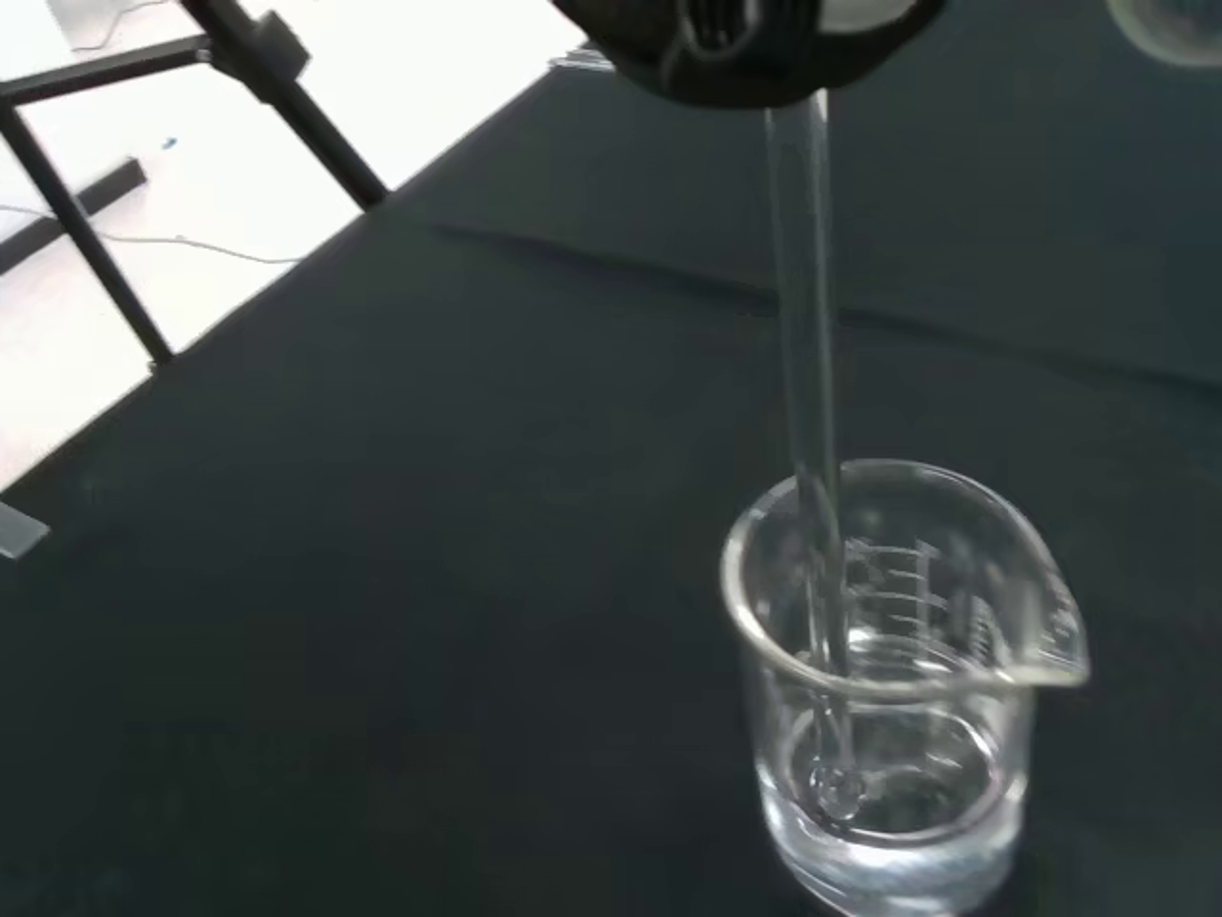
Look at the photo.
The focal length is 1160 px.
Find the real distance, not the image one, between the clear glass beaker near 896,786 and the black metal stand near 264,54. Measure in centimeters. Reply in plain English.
Roughly 48.2 centimeters in a straight line.

